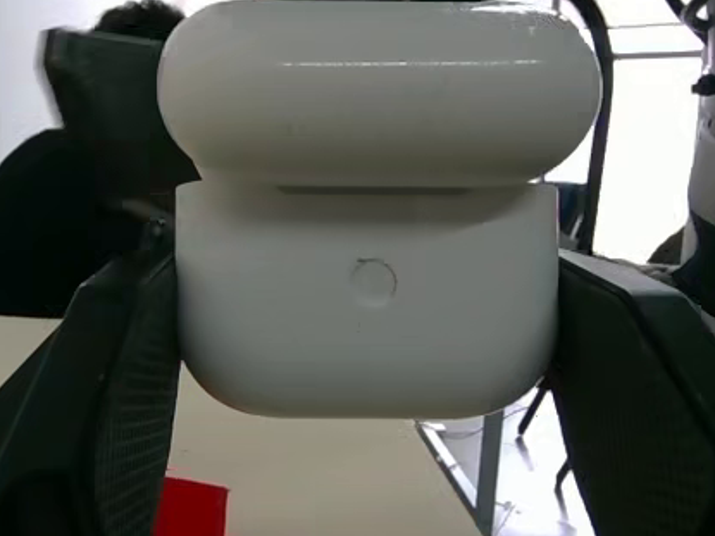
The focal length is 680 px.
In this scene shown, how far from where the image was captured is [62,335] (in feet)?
0.227

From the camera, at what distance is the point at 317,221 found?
8.5cm

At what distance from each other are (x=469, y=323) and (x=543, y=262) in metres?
0.012

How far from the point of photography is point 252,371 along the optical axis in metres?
0.086

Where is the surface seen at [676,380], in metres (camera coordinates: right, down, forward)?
(0.030, 0.010, 0.067)

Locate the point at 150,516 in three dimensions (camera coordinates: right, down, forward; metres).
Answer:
(-0.023, 0.027, 0.076)

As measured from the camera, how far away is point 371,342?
3.37 inches

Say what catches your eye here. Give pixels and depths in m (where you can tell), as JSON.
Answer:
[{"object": "tan table", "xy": [333, 531]}, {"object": "person", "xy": [57, 223]}, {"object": "white case", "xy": [367, 240], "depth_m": 0.085}]

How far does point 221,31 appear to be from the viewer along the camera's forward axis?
74 millimetres

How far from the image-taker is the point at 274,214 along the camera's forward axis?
8.5 centimetres

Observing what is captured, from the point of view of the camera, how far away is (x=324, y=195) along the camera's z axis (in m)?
0.085

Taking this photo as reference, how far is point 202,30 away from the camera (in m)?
0.074

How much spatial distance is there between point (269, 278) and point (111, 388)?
2.6cm

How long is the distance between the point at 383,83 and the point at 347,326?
0.098 ft
